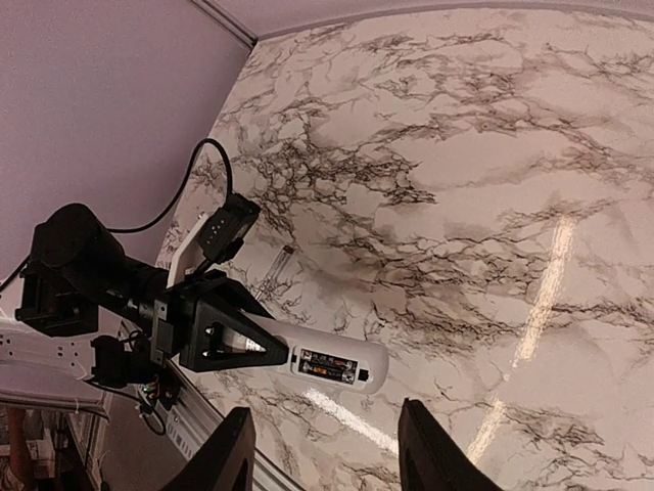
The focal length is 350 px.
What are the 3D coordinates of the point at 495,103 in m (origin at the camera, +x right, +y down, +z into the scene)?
(0.210, -0.165, 0.362)

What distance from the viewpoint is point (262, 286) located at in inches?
19.71

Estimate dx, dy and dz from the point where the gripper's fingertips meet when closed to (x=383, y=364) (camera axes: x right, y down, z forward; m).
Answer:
(0.048, 0.044, 0.169)

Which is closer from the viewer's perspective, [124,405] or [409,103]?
[409,103]

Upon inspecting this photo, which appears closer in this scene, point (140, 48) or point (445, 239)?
point (445, 239)

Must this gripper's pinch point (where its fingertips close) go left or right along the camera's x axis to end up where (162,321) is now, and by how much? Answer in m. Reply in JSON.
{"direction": "left", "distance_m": 0.120}

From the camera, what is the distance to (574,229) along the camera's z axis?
0.916ft

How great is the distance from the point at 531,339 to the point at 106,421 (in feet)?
3.033

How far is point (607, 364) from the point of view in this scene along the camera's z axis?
228 millimetres

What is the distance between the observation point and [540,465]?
235 millimetres

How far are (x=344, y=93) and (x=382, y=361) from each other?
41.0cm

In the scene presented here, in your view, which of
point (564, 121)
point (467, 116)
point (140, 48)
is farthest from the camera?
point (140, 48)

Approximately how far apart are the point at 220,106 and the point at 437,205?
64.3 cm

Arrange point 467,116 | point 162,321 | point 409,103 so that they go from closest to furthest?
point 162,321, point 467,116, point 409,103

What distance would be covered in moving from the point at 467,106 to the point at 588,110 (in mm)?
149

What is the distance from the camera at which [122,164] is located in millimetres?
672

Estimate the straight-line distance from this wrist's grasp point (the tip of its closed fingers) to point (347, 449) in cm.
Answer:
31.9

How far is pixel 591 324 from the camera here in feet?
0.815

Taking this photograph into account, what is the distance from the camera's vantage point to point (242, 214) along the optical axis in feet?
0.872

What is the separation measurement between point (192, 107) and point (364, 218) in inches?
22.28

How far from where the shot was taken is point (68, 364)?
0.437m

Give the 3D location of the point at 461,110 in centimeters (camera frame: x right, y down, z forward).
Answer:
(17.4, -16.1, 38.8)

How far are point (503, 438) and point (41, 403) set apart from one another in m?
0.920

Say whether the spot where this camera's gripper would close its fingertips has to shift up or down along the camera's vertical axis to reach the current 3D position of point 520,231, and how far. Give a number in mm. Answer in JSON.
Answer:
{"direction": "up", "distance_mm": 62}

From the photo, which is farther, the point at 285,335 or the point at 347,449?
the point at 347,449

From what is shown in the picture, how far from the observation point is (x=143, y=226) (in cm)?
73.4

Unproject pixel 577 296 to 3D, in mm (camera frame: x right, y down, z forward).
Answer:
(240, 49, 263)
